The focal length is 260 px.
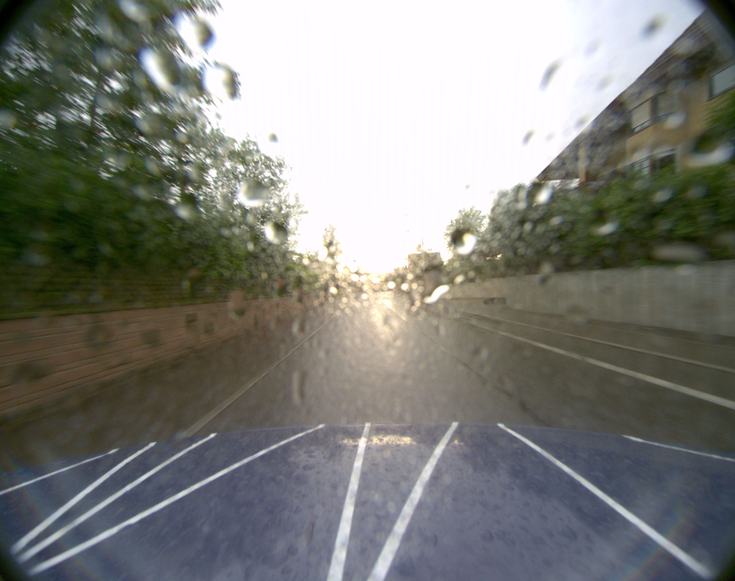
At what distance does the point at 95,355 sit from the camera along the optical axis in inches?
169

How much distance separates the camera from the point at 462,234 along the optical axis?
35.8 metres

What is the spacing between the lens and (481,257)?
3367cm

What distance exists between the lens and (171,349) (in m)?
5.94

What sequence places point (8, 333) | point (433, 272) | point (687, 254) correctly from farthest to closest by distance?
point (433, 272)
point (687, 254)
point (8, 333)

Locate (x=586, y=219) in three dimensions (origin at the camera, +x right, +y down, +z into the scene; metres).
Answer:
(8.17, -2.76, 9.67)

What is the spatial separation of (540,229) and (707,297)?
6.17 metres

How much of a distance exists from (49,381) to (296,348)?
461 centimetres

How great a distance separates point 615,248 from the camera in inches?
314

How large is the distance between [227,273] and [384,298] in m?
29.8

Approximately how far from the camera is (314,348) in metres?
7.63

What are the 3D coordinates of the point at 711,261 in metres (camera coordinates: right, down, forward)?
(7.82, -0.74, 5.89)

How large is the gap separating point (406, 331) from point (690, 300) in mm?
7418

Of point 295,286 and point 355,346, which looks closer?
point 355,346

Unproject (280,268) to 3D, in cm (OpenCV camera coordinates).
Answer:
(-448, -126, 1303)

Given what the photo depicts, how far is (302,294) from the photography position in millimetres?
18977

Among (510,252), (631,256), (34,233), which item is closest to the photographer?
(34,233)

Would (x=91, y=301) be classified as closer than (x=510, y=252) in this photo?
Yes

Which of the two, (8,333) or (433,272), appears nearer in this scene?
(8,333)

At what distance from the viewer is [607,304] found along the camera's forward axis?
8.24 m

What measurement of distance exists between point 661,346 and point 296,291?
16.4m

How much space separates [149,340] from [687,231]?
490 inches

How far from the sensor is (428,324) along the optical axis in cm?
1150
